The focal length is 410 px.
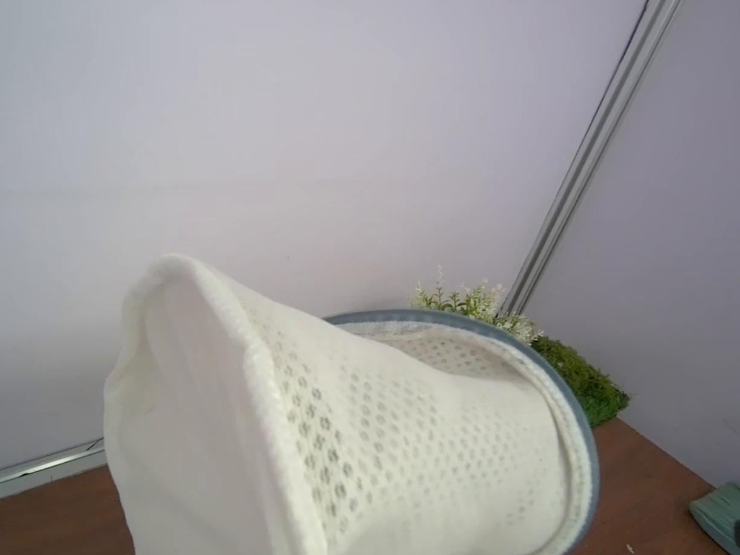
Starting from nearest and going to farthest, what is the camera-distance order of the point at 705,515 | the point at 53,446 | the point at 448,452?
the point at 448,452, the point at 53,446, the point at 705,515

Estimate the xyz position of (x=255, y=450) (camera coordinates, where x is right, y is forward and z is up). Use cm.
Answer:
(-2.2, 7.4, -3.2)

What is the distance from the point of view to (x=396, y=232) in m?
0.580

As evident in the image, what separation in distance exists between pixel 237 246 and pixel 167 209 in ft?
0.281

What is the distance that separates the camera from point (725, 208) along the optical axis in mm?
633

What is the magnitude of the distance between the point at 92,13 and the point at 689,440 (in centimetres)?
87.5

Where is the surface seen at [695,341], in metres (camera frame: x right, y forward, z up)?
(0.450, 0.666, -0.093)

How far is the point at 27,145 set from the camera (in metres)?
0.294

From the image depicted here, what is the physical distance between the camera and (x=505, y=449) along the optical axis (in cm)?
12.8

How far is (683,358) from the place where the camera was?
678 mm

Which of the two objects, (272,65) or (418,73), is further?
(418,73)

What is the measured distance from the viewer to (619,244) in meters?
0.722

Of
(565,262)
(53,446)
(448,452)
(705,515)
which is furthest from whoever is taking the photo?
(565,262)

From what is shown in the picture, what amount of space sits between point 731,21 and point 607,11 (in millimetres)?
136

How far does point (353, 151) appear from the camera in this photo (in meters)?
0.479

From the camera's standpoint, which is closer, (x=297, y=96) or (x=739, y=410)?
(x=297, y=96)

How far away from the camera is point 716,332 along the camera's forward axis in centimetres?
64.9

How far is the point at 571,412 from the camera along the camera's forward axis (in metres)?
0.149

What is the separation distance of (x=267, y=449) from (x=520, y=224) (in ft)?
2.377

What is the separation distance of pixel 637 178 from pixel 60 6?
726 mm

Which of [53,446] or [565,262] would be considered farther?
[565,262]

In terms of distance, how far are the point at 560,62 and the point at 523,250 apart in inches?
10.94

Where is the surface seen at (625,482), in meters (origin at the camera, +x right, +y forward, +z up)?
(0.348, 0.607, -0.270)
